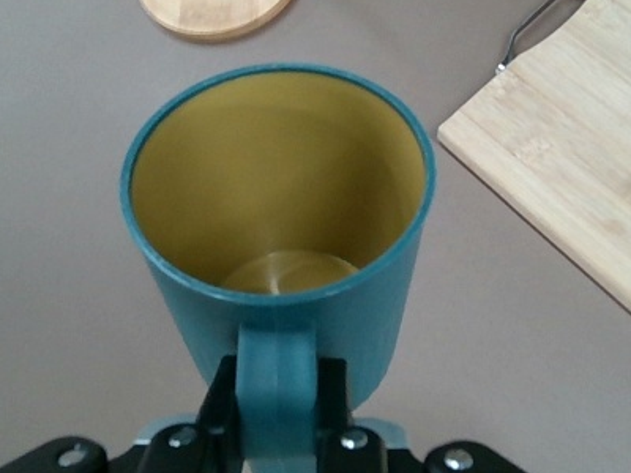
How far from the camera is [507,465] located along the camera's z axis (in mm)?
113

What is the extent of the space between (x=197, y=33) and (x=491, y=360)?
31.3cm

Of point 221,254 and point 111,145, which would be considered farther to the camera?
point 111,145

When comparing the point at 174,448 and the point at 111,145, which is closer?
the point at 174,448

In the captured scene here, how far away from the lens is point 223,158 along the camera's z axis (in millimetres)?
199

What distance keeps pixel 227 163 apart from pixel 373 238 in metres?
0.058

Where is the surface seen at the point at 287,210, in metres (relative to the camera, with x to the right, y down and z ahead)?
(-0.010, -0.010, 0.223)

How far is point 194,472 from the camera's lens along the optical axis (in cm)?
11.0

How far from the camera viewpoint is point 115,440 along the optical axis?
0.390 m

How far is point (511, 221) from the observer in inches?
15.44

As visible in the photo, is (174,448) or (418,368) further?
(418,368)

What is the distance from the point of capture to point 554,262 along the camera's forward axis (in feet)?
1.251

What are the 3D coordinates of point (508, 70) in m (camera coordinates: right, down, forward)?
(0.130, -0.113, 0.403)

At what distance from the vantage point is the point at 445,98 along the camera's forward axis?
424 millimetres

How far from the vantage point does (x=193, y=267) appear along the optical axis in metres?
0.209

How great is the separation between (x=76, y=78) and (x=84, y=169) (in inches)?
3.22

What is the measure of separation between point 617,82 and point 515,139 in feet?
0.258

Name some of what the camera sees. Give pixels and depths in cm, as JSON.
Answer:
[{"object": "handle", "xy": [276, 407], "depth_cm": 13.7}, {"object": "cup", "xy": [276, 218], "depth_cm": 22.6}]
